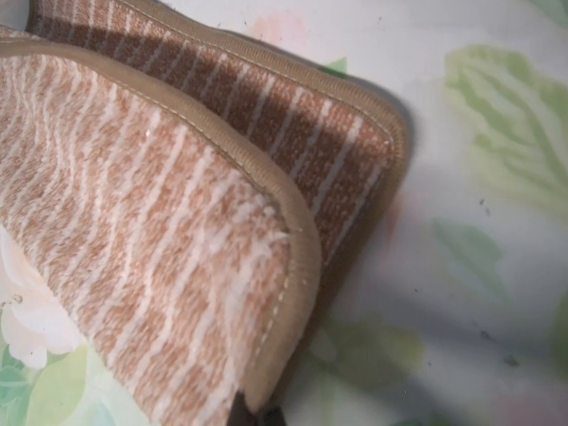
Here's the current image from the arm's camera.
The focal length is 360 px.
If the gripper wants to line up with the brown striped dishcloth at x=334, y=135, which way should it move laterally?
right
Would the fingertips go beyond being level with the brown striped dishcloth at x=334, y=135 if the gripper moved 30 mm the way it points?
no
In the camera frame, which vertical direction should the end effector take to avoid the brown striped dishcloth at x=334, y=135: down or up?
down
